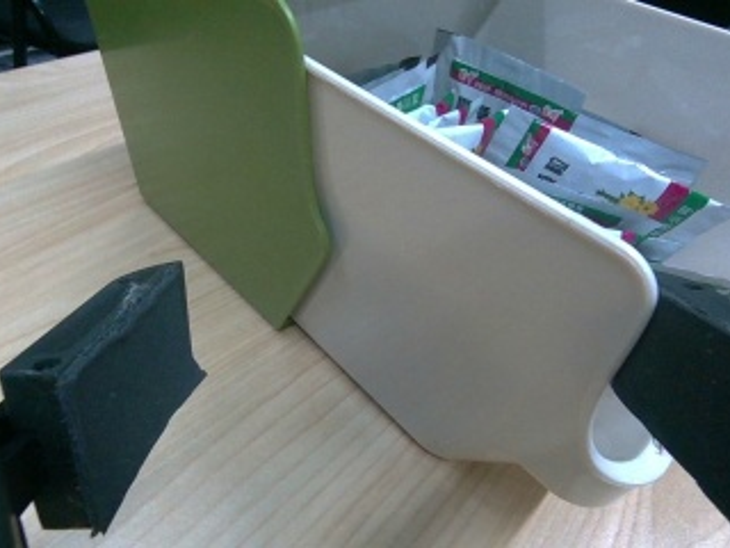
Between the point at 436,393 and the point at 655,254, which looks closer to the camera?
the point at 436,393

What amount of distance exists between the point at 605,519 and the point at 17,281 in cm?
24.7

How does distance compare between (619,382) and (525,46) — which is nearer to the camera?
(619,382)

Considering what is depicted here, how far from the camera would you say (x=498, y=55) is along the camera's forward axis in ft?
0.615

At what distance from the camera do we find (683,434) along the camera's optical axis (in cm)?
6.7

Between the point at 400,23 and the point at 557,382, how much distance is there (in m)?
0.169

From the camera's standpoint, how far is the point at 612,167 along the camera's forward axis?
15.8 centimetres

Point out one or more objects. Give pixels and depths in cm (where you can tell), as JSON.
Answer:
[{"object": "sachets", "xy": [553, 126]}, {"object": "tray wall", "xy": [464, 297], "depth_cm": 9.9}]

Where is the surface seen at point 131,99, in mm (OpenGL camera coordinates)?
(-97, 73, -201)

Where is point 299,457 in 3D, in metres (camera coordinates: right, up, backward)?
(-0.022, -0.062, -0.166)

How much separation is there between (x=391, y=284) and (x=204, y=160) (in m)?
0.095

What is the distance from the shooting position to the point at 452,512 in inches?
6.21

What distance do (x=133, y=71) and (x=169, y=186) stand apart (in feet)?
0.158

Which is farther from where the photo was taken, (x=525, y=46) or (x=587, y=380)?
(x=525, y=46)

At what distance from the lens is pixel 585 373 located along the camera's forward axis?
0.086 meters

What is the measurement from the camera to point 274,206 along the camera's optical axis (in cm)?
15.3

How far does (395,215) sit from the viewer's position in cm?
10.4

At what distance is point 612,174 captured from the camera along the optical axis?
15.9 centimetres
